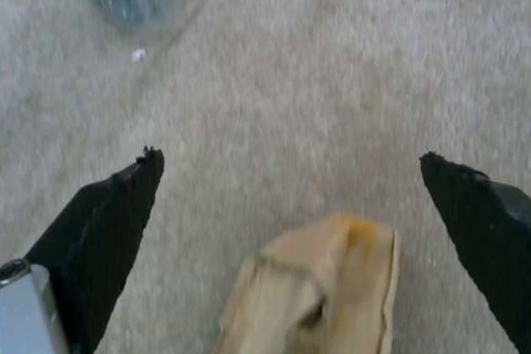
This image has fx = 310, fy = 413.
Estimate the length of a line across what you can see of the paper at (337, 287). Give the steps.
Physical size ~ 9.0 cm
Edge pixels: (232, 287), (396, 287)
Size in pixels = 396 - 232 = 164 px
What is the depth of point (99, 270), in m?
0.08
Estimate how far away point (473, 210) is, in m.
0.10
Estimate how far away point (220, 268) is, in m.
0.19
